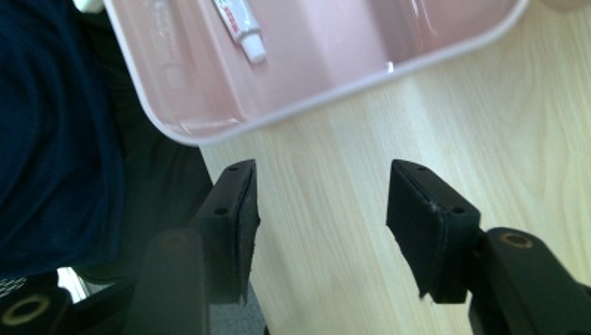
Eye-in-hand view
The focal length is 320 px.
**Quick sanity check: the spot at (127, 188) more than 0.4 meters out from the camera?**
no

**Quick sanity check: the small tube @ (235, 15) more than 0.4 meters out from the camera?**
no

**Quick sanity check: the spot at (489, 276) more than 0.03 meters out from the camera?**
yes

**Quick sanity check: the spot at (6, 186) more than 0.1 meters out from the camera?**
yes

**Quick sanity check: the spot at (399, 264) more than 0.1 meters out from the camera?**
yes

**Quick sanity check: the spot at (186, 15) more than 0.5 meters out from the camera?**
no

